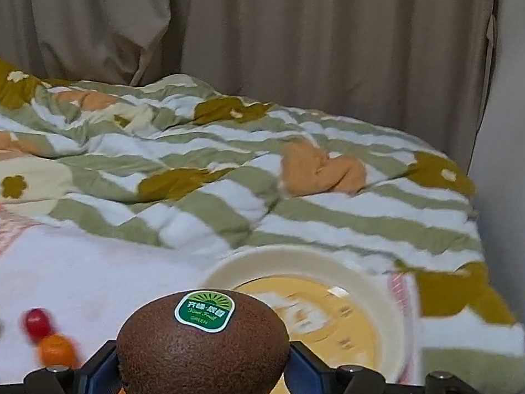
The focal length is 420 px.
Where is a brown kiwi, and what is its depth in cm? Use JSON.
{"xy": [188, 380], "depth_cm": 11.2}
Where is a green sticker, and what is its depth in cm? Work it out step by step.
Position in the image: (206, 311)
Endpoints: (180, 301), (229, 318)
Size in the image = sqrt((229 - 180)^2 + (318 - 301)^2) = 52 px
Real size ≈ 1.6 cm
Depth = focal length * real size / size in the image = 420 * 1.6 / 52 = 12.9 cm
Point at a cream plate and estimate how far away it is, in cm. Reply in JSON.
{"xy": [344, 316], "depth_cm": 38.4}
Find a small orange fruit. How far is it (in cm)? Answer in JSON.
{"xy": [56, 348], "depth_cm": 32.7}
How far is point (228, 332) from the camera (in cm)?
11.9
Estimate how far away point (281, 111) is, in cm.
120.2
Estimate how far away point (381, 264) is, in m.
0.640
